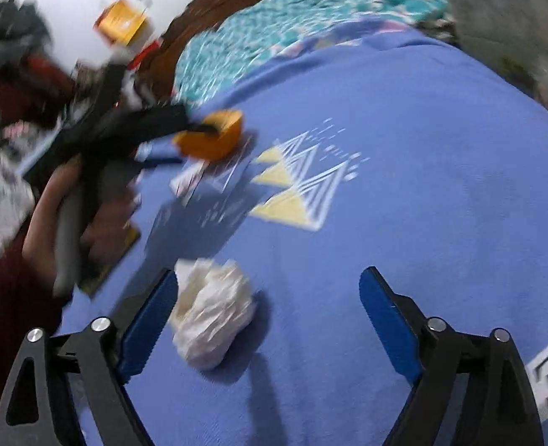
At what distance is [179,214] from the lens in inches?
11.41

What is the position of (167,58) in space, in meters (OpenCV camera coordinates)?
(-0.908, -1.392, 1.746)

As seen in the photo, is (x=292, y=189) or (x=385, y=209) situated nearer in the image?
(x=385, y=209)

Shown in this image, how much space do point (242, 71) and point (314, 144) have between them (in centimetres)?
73.1

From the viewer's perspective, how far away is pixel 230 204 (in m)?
0.247

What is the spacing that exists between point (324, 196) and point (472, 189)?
10.7 cm

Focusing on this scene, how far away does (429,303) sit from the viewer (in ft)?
0.350

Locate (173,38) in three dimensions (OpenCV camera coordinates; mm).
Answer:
(-861, -1570, 1691)

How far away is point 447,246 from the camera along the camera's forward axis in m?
0.117

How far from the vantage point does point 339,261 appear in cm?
15.0

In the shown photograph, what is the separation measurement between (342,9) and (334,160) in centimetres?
96.3

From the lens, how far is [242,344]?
14.5 centimetres

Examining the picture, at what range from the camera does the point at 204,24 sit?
1.650 metres

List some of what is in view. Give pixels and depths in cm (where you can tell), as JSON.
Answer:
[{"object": "yellow packet", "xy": [109, 268]}, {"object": "crumpled white tissue", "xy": [214, 314], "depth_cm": 13.1}]

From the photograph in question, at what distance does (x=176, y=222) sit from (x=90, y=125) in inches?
5.86

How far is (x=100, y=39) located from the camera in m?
1.483

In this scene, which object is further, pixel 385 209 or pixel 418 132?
pixel 418 132

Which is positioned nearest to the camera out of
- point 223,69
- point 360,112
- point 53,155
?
point 53,155
